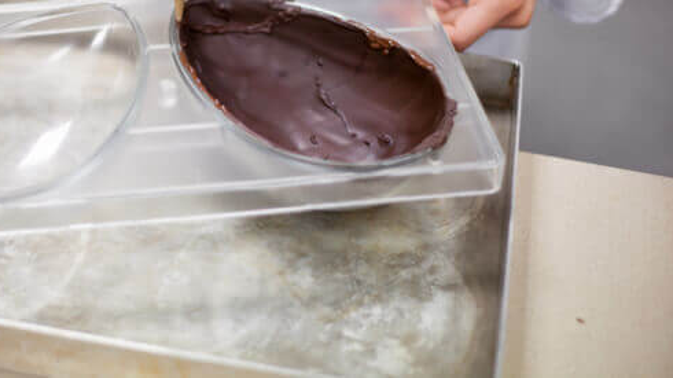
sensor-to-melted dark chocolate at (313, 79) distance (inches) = 24.6
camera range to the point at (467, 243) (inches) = 22.8
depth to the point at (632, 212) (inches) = 24.1
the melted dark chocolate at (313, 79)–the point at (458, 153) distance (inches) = 3.9
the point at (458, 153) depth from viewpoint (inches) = 22.1
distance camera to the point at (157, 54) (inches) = 23.9
